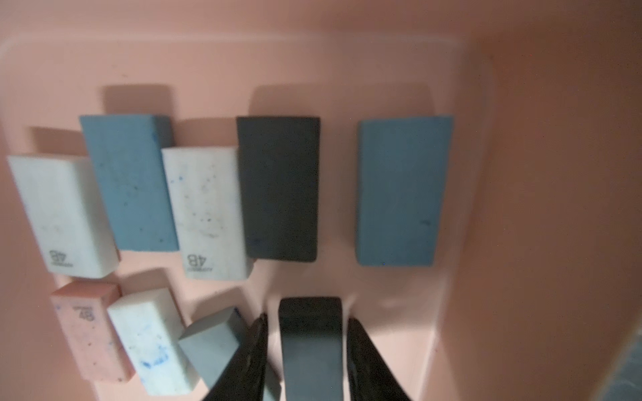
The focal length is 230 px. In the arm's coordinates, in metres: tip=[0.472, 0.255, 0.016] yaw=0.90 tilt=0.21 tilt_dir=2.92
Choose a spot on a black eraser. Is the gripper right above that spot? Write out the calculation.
Black eraser: at (308, 347)
Spot straight below the gripper: (311, 329)
Gap right in the image: about 0.000 m
Gap up in the image: about 0.000 m
Image right, in the arm's axes = (cos(yaw), sin(yaw)) = (cos(0.90), sin(0.90)) = (0.622, 0.783)
Image up, in the arm's axes = (-sin(yaw), cos(yaw)) = (-0.783, 0.622)
Move = gap right * image right + gap up * image up = 0.000 * (0.622, 0.783) + 0.000 * (-0.783, 0.622) = (0.000, 0.000) m
Goal = tip + move = (0.472, 0.255) + (0.000, 0.000) = (0.472, 0.255) m
Distance to move = sqrt(0.000^2 + 0.000^2) = 0.000 m
Lined up (within 0.02 m)? 0.000 < 0.02, so yes
